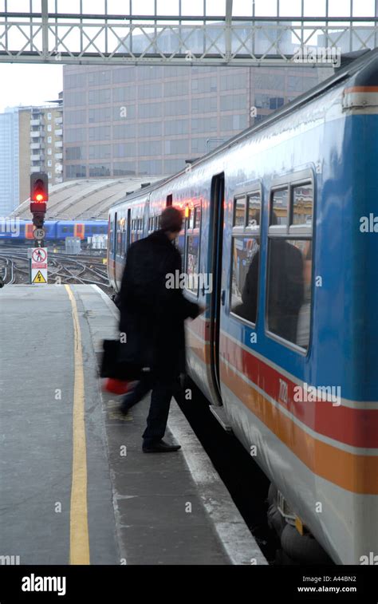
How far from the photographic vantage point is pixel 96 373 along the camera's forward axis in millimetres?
11500

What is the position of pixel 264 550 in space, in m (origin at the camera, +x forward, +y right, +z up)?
(7.05, 0.57, -1.88)

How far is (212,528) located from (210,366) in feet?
10.9

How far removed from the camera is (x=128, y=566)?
5246 mm

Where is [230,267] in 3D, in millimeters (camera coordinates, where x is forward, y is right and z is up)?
(7773, 343, 286)

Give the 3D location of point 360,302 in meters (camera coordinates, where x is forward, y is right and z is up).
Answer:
(4.07, 0.75, 0.00)

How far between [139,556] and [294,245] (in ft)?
6.58

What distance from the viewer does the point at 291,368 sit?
5.08 metres

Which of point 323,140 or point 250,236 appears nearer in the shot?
point 323,140

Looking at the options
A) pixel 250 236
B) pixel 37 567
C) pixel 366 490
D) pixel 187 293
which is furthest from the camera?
pixel 187 293

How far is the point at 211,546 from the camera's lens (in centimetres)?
559

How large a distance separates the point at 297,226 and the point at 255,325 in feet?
4.52

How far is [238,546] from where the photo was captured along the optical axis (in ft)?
18.3

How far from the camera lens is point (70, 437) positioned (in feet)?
27.5

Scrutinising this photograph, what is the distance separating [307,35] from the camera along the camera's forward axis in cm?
2536

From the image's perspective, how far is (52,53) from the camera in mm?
25031

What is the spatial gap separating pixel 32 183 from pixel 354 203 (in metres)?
18.7

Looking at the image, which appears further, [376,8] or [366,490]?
[376,8]

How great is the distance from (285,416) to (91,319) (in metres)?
13.7

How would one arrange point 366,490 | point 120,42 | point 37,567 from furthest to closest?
point 120,42 > point 37,567 > point 366,490

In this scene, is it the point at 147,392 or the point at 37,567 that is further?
the point at 147,392

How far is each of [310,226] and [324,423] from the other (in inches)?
40.0

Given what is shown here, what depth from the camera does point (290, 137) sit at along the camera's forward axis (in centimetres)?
545
